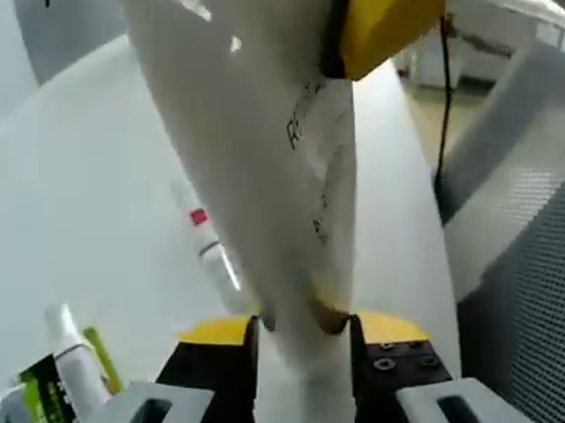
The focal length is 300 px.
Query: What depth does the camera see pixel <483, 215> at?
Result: 8.1 inches or so.
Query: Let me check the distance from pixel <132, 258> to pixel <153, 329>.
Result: About 2.7 inches.
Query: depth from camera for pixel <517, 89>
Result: Depth: 6.5 inches.
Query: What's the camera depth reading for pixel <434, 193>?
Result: That's 9.4 inches.
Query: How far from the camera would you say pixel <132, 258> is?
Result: The camera is 8.9 inches from pixel <132, 258>.
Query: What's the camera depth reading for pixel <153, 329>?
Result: Close to 7.2 inches.
